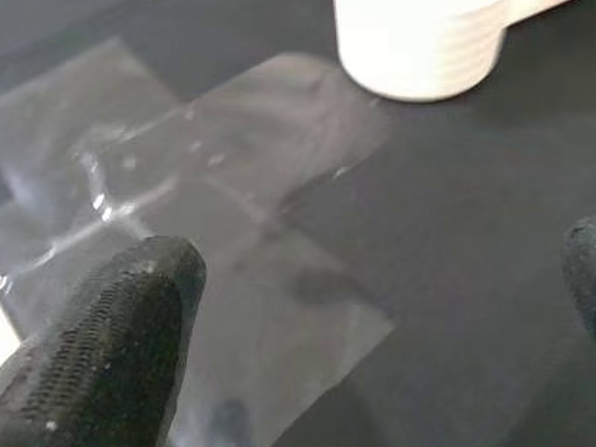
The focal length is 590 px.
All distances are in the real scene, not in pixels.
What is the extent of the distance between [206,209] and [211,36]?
91 millimetres

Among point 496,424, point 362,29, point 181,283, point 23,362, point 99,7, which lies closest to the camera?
point 23,362

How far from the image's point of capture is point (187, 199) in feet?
0.680

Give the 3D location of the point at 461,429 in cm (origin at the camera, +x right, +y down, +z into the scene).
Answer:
(4.3, 5.4, 15.2)

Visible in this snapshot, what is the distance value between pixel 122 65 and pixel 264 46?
6.1 centimetres

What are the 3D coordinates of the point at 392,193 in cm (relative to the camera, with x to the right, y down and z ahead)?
(3.3, -1.0, 20.0)

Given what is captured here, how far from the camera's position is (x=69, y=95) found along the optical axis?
24.2 centimetres

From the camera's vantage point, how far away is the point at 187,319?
0.092m

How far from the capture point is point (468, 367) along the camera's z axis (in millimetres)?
162

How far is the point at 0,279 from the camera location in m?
0.193

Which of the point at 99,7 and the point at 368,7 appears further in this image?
the point at 99,7

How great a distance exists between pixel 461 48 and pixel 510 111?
1.39 inches

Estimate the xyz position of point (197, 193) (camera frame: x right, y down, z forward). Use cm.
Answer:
(-3.5, -1.1, 20.8)

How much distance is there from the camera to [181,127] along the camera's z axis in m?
0.226

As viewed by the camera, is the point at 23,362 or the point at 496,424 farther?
the point at 496,424

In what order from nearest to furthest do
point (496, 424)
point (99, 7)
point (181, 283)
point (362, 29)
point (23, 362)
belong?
point (23, 362), point (181, 283), point (496, 424), point (362, 29), point (99, 7)

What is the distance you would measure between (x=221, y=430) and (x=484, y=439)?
0.226ft

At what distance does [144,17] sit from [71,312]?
0.722ft

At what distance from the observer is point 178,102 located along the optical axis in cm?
23.4

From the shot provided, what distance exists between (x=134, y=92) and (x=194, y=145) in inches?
1.63

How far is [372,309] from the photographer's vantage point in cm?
17.7

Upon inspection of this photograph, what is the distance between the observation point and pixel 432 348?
0.547 feet

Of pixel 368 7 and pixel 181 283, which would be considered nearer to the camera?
pixel 181 283
